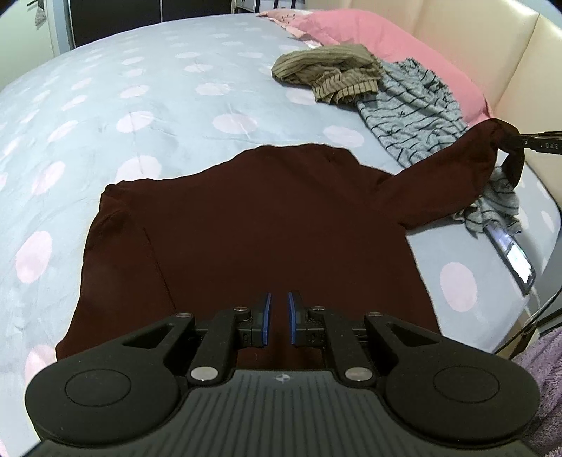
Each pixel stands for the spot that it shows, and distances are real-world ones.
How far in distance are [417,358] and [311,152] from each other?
316 mm

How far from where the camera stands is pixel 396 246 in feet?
0.929

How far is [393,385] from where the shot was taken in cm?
5.2

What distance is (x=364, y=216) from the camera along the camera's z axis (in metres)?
0.300

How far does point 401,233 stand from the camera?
0.290m

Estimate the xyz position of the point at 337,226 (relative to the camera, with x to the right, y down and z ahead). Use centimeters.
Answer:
(6.1, -1.1, 29.0)

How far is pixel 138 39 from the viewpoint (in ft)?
2.429

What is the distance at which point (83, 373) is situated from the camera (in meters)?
0.048

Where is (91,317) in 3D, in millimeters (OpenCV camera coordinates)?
(-181, 77, 191)

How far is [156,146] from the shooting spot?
34.8 cm

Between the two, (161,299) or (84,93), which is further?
(84,93)

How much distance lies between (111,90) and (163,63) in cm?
17.8

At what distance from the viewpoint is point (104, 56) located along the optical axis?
619 millimetres

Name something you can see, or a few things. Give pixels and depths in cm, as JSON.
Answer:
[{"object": "maroon sweater", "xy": [267, 225], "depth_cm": 28.3}, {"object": "bed", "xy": [105, 105], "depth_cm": 41.0}]

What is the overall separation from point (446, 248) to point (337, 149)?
8.15 inches

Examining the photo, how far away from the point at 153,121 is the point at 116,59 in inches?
21.73

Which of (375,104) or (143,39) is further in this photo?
(143,39)

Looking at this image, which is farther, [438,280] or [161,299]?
[438,280]
